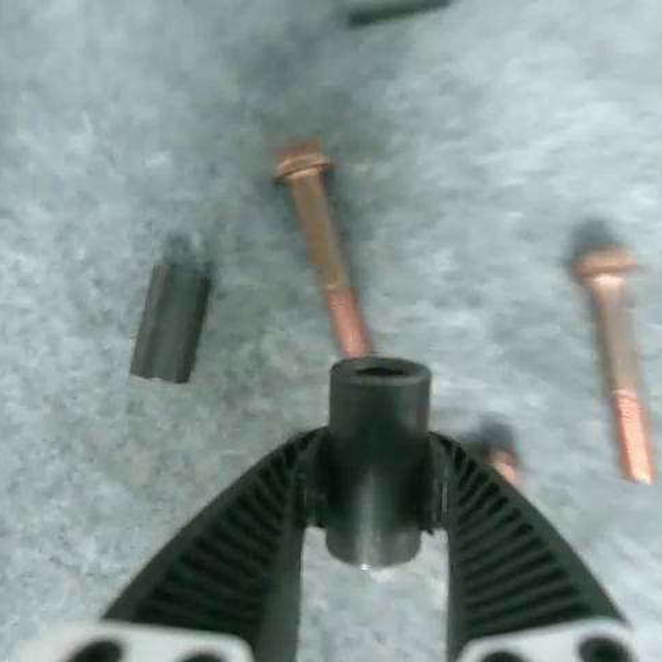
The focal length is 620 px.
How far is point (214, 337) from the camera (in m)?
0.200
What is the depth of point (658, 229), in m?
0.199
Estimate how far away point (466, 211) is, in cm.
20.0
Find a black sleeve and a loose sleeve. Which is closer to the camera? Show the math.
Black sleeve: at (378, 415), depth ≈ 11.4 cm
Loose sleeve: at (171, 322), depth ≈ 18.8 cm
Compare the depths: 11.4 < 18.8
Closer: black sleeve
